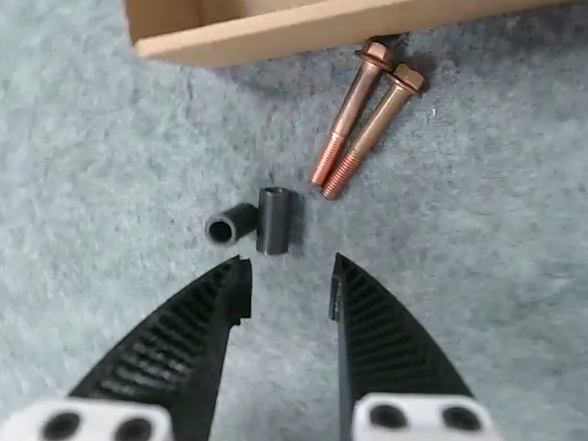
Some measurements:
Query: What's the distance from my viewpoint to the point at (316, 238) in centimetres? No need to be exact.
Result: 23 cm
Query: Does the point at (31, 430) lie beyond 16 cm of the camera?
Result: no
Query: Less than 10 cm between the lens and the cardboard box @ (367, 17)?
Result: no
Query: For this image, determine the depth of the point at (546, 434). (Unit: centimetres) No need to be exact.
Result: 23 cm
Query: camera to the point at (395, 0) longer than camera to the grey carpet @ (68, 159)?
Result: no
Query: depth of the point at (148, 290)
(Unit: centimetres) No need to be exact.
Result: 26 cm
